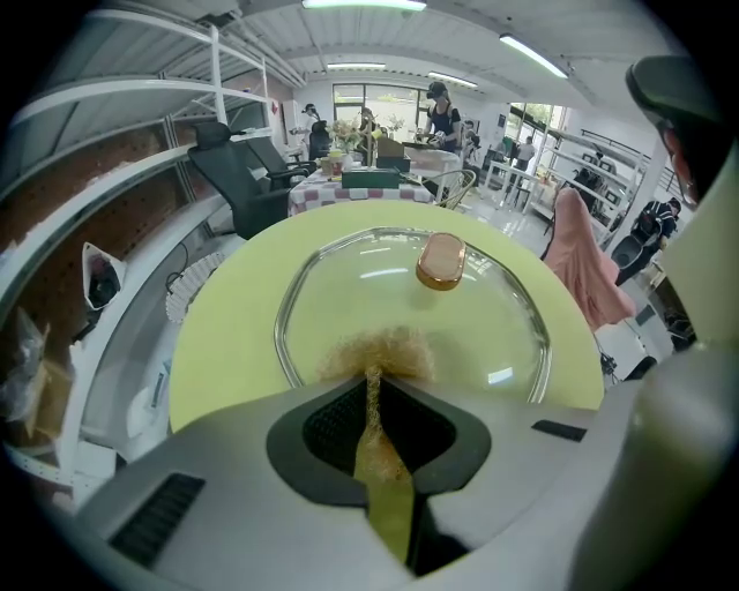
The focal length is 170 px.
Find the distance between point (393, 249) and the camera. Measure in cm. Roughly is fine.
About 26 centimetres
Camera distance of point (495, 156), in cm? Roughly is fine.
About 331 centimetres
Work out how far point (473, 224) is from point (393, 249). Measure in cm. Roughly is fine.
About 23 centimetres
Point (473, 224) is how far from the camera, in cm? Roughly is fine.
About 35 centimetres
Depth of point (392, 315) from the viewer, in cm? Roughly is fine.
About 18 centimetres
